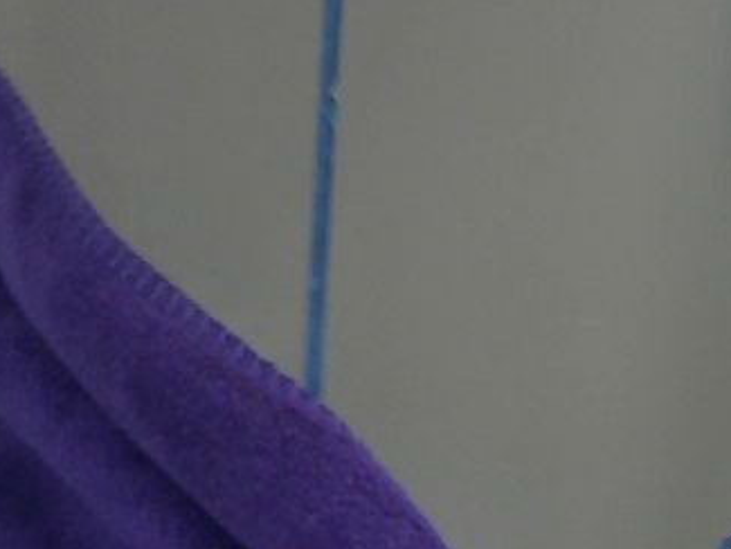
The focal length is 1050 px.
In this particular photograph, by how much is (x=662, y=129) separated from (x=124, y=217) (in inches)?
12.67

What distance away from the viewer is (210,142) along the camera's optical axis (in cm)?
41.8

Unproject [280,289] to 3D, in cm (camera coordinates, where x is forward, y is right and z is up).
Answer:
(45.3, -3.6, -0.6)

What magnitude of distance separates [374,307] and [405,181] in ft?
0.20

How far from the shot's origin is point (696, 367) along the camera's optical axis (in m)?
0.65

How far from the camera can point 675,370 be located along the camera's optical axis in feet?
2.09

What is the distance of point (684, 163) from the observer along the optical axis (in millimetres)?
600

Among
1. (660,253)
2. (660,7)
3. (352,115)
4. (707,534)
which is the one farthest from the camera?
(707,534)

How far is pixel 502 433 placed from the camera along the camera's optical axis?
55.5cm

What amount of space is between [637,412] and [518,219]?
16.7 cm

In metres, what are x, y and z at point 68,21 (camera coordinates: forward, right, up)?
(0.374, -0.106, 0.090)

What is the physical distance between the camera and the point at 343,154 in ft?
1.50

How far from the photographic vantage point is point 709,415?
2.193 feet

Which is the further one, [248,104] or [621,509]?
[621,509]

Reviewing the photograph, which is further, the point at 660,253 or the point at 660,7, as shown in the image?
the point at 660,253

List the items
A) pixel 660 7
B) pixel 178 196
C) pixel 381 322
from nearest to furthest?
pixel 178 196
pixel 381 322
pixel 660 7

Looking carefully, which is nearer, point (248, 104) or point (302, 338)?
point (248, 104)

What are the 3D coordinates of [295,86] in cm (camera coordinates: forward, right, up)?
(43.6, -2.9, 7.9)

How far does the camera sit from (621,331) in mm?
598

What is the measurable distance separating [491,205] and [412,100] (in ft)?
0.25

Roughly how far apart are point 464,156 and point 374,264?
7.0 centimetres

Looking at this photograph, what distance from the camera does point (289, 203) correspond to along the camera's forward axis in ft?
1.46
